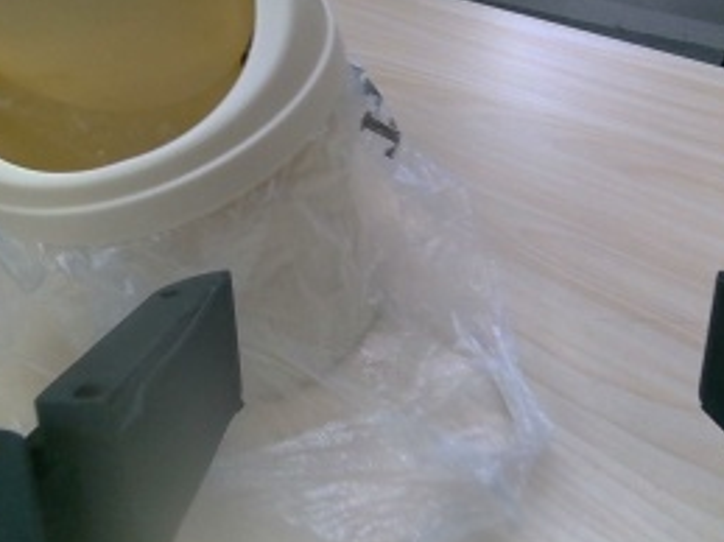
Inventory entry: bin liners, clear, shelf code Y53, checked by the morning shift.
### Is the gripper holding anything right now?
No, the jaws are open with nothing gripped between them.

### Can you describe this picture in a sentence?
A round container with a cream-coloured rim and a clear plastic bag around it stands on a light wood-grain surface, with dark gripper jaws in the foreground.

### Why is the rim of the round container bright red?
The rim isn't red; it's a cream or off-white colour.

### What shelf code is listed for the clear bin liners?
Shelf code Y53

### Depth reading at the bin near (124,127) (centimetres)?
24.6cm

